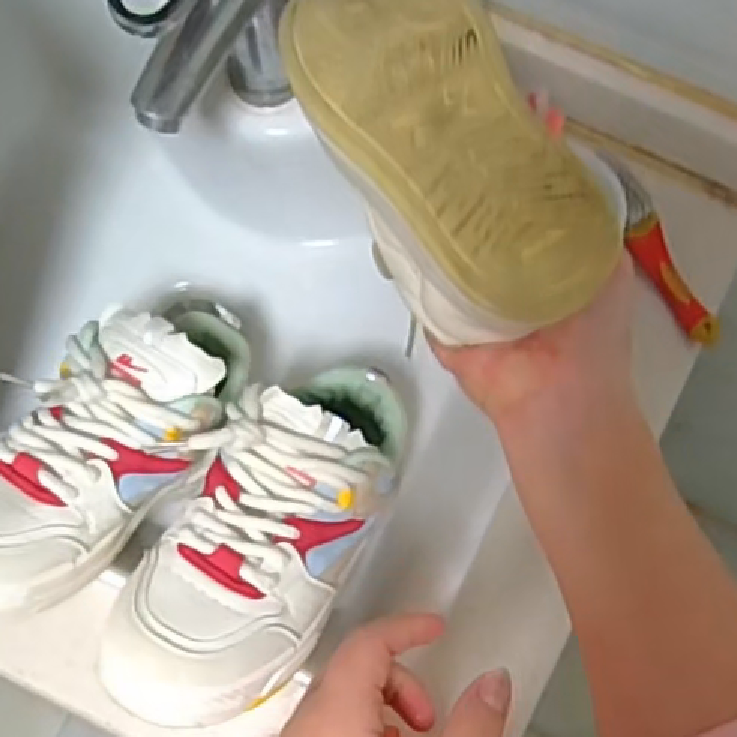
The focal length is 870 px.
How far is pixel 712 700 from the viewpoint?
342 mm

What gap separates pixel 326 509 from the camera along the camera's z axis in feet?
1.488

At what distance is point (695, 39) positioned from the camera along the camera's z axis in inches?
25.55

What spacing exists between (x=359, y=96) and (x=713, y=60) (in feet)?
1.100

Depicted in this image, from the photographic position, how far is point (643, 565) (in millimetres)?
368

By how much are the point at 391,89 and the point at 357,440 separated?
16.9 centimetres

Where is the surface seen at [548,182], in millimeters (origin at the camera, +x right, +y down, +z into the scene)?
(74, -73, 393)

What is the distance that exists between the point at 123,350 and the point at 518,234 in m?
0.224

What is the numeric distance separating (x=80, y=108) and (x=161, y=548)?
386 millimetres

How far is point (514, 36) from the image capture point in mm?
686

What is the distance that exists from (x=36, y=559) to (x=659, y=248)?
1.615 feet

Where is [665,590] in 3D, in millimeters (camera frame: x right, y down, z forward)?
(124, 95, 362)

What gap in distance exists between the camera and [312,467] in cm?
45.6

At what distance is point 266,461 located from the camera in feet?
1.497

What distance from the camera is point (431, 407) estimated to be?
1.979ft

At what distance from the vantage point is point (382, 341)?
632 millimetres

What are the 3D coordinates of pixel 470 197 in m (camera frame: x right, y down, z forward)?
(0.041, -0.067, 0.389)
